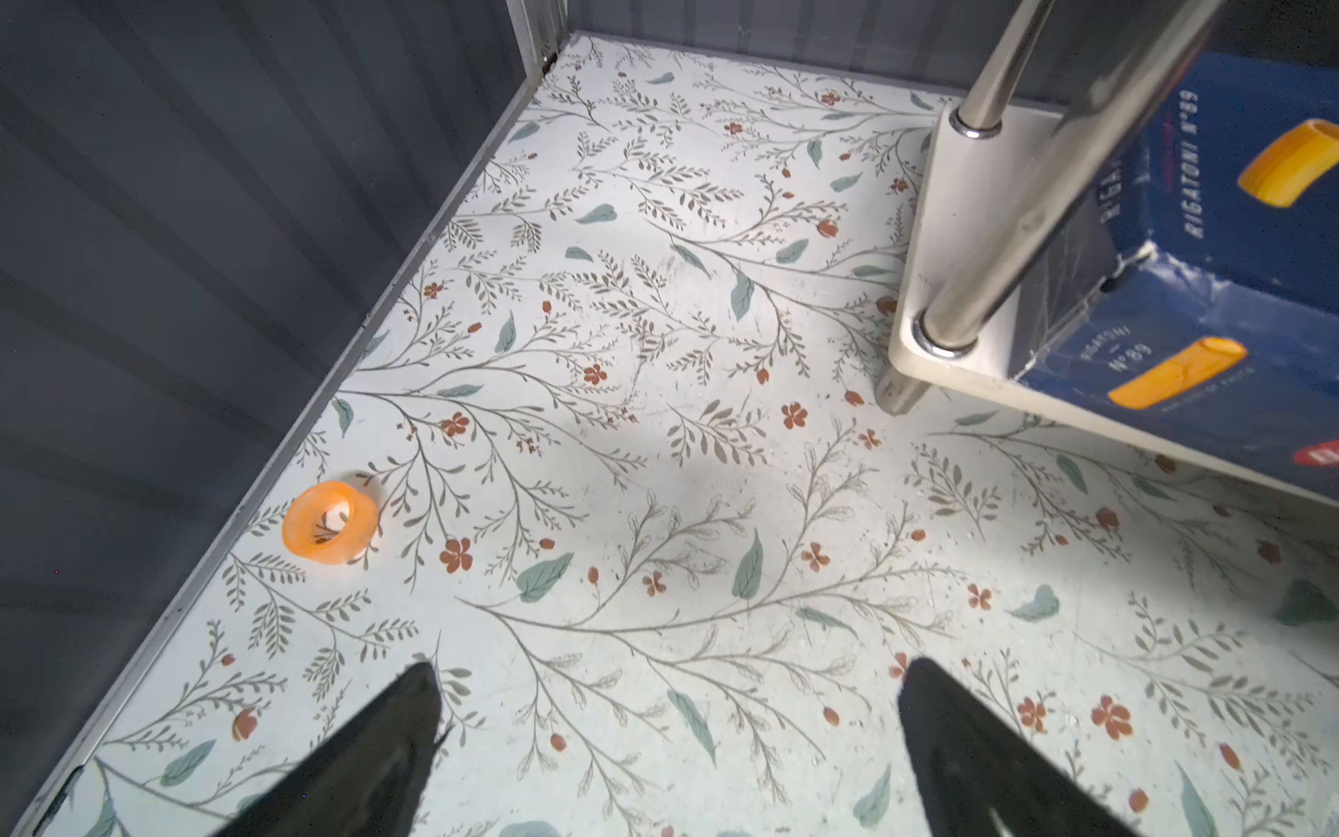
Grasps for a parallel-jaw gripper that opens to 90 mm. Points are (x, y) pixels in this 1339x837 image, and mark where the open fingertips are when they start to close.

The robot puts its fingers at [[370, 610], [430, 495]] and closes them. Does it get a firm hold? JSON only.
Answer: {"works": false, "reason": "misses"}

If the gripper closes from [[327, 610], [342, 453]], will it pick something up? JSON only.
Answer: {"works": true}

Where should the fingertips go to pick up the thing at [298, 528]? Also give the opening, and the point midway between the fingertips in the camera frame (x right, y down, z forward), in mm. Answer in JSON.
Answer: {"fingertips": [[303, 582], [369, 473]], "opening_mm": 60, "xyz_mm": [-186, 56, 262]}

